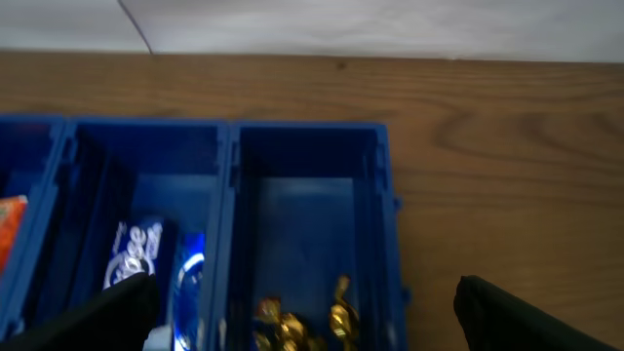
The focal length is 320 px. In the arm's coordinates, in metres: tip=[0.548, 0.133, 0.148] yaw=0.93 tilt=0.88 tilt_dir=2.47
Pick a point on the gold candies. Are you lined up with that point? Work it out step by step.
Gold candies: pixel (297, 320)
Going straight down, the gripper lands at: (301, 293)
Gap right in the picture ≈ -0.003 m
Gap up in the picture ≈ -0.018 m
Picture right, in the arm's axes = (cos(yaw), sin(yaw)) = (cos(0.93), sin(0.93)) = (0.598, 0.802)
Picture up, in the arm's axes = (-sin(yaw), cos(yaw)) = (-0.802, 0.598)
Move = gap right × picture right + gap up × picture up = -0.003 × (0.598, 0.802) + (-0.018) × (-0.802, 0.598) = (0.013, -0.013) m
Target = tip + move = (0.548, 0.133) + (0.013, -0.013) = (0.561, 0.120) m
Distance to move = √(0.013² + (-0.013)²) = 0.018 m
Lined up (within 0.02 m)? 0.018 < 0.02, so yes
